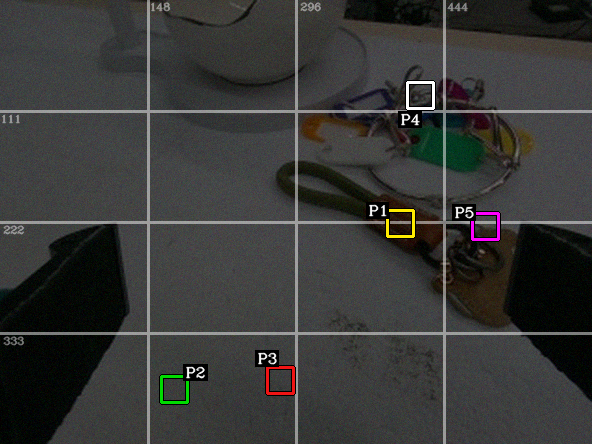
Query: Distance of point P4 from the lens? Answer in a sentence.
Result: Point P4 sits 0.285 m from the camera.
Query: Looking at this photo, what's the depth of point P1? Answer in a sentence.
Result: The estimated depth of point P1 from the camera is 0.206 m.
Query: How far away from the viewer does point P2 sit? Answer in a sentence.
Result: The distance from the camera to point P2 comes out to 0.167 m.
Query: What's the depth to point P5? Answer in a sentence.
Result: The image puts point P5 at a depth of 0.218 m.
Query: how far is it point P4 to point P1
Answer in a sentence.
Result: The direct distance between point P4 and point P1 works out to 0.124 m.
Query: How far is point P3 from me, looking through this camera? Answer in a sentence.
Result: The depth of point P3 is 0.168 m.
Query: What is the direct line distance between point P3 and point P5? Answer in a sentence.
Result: Going straight from point P3 to point P5 covers 0.134 m.
